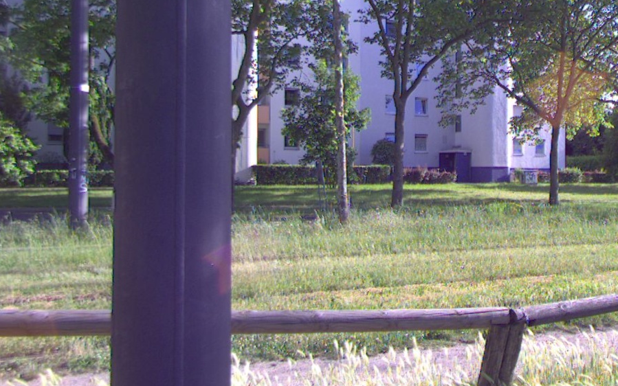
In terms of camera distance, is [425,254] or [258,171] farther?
[258,171]

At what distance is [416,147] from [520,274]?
44550 mm

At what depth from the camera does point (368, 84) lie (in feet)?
165

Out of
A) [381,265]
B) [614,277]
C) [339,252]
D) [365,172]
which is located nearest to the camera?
[614,277]

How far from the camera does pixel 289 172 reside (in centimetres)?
4268

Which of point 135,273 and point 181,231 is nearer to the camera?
point 135,273

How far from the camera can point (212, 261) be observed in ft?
33.0

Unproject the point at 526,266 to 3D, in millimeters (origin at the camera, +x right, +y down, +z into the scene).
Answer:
(2954, 973, 8942)

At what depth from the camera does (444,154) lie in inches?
2095

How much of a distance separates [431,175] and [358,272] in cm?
3918

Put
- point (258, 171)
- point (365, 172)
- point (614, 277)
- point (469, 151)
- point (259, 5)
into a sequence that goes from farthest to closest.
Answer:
point (469, 151), point (365, 172), point (258, 171), point (259, 5), point (614, 277)

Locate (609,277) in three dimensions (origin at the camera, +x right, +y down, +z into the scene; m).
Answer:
(3.66, 1.01, 7.82)

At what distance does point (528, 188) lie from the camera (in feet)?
127

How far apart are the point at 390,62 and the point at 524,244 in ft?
47.3

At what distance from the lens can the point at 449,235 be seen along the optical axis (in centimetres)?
1253

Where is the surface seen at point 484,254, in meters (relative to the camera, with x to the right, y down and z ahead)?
(2.47, 0.84, 9.32)

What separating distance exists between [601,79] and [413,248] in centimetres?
2428

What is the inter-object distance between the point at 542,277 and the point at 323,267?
2.73 meters

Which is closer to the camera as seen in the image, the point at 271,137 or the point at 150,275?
the point at 150,275

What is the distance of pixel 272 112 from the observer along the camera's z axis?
47.3 meters

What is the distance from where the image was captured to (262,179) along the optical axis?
37.9 m

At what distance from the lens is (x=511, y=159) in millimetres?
56118

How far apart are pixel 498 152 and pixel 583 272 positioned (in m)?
43.7
